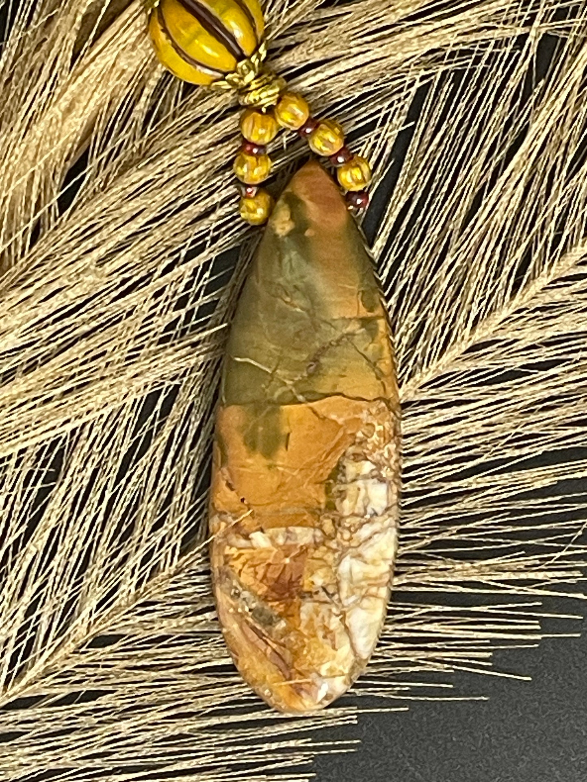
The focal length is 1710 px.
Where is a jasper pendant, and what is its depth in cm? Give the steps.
Pixel: (308, 455)
Opposite edges: (299, 709), (315, 166)
Apparent span = √((315 − 299)² + (709 − 166)²) = 543 px
Physical span ≈ 6.0 cm
Depth = focal length × physical span ÷ apparent span = 1710 × 6.0 ÷ 543 = 18.9 cm
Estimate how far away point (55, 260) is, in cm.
18.8
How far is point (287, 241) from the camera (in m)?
0.186
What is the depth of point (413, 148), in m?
0.195
